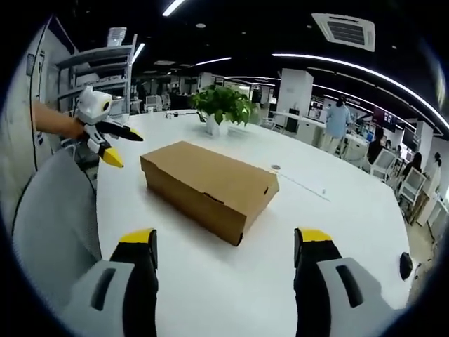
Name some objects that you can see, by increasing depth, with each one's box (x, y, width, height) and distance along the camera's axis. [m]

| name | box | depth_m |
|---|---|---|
| brown cardboard box | [140, 142, 139, 104] | 0.235 |
| green potted plant | [192, 85, 62, 51] | 0.724 |
| white office chair | [130, 99, 11, 15] | 4.397 |
| white office chair | [145, 95, 18, 17] | 4.713 |

